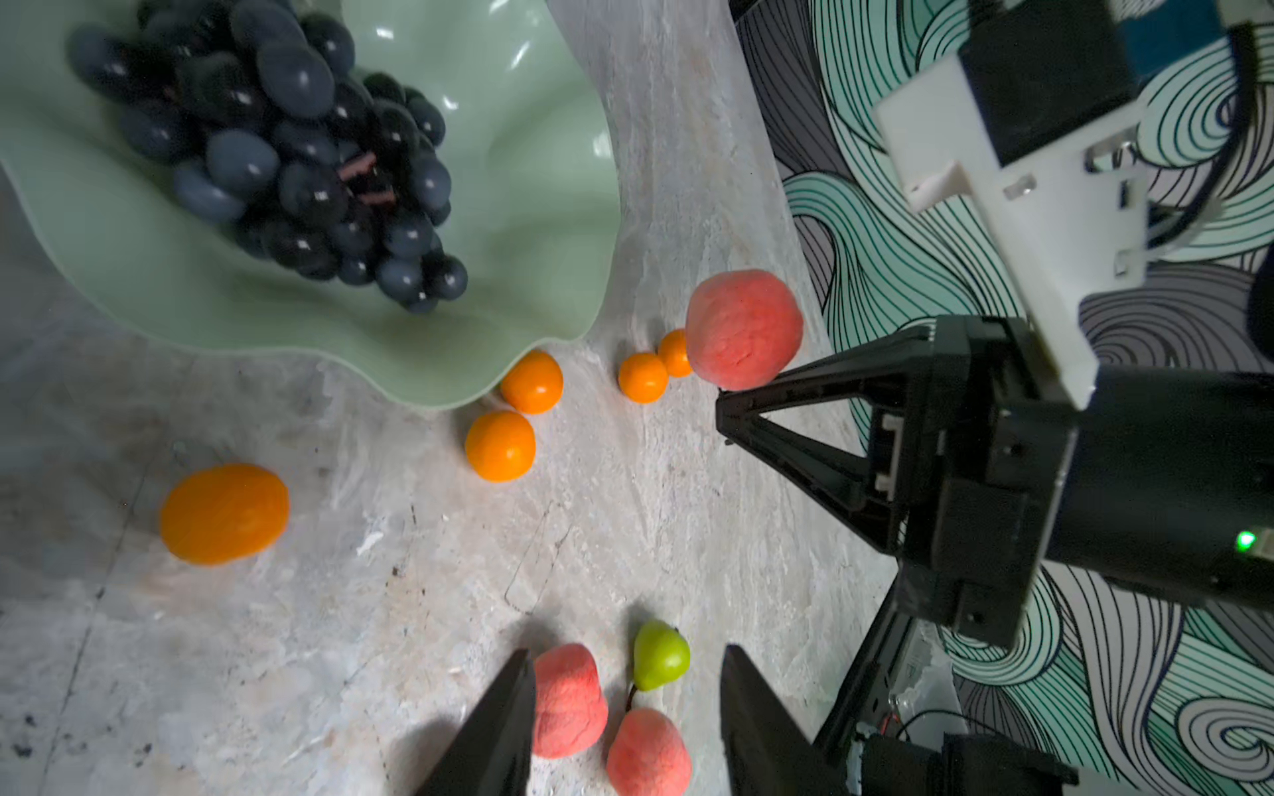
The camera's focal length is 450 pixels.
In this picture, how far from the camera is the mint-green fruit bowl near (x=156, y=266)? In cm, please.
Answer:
12.4 cm from the camera.
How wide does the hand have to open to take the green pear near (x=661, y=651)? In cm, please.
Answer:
About 3.2 cm.
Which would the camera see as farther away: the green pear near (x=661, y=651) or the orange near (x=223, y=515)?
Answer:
It would be the green pear.
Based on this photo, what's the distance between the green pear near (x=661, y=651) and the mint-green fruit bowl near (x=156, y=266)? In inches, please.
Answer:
That's roughly 10.1 in.
